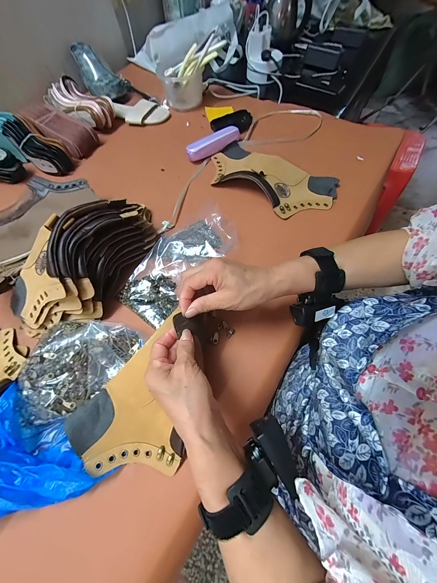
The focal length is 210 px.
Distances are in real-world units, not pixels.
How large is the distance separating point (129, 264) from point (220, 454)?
1.130 feet

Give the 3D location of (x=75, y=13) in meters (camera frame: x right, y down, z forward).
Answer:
(-0.466, -0.909, 0.702)

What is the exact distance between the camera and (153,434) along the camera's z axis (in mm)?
293

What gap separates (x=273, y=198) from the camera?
447 mm

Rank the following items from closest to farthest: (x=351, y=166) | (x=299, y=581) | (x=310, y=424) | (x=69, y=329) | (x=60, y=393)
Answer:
(x=299, y=581) < (x=310, y=424) < (x=60, y=393) < (x=69, y=329) < (x=351, y=166)

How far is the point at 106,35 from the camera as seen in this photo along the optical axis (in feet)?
2.47

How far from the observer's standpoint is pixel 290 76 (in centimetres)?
67.2

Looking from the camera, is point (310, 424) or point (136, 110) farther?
point (136, 110)

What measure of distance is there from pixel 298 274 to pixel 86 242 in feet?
1.08

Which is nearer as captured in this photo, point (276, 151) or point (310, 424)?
point (310, 424)

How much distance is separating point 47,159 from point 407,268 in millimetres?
747

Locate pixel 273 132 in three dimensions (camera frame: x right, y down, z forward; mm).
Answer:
(152, -441, 596)

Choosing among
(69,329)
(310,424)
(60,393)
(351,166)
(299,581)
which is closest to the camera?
(299,581)

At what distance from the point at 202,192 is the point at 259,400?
459 mm

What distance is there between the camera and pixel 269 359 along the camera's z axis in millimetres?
349

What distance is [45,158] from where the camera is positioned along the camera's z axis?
518 millimetres

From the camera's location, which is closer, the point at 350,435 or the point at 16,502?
the point at 350,435

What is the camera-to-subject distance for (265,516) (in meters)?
0.18

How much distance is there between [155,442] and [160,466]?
2.9cm

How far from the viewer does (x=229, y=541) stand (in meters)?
0.18

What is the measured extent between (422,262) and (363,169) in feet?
1.55

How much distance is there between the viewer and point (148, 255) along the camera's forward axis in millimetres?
420

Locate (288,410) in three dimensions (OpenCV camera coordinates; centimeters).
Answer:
(10.4, 17.8, 31.9)
